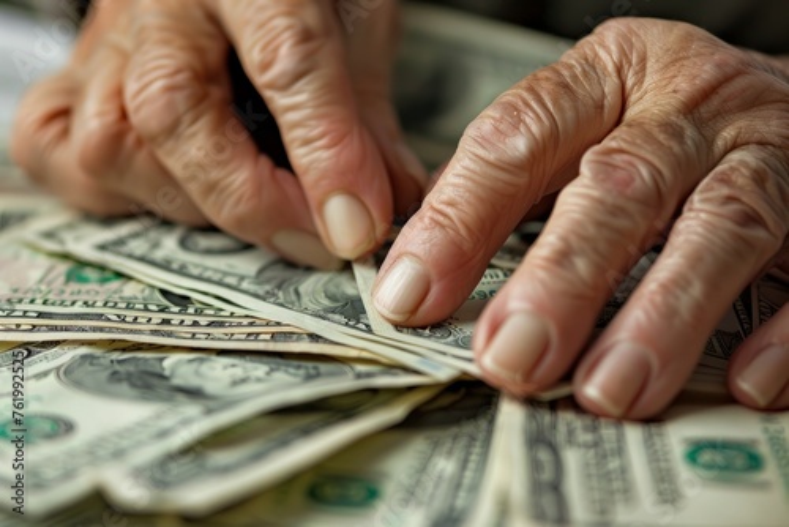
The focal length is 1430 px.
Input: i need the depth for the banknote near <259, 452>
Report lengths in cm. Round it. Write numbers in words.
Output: twenty-six centimetres
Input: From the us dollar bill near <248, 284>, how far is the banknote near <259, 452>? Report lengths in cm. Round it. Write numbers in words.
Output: nine centimetres
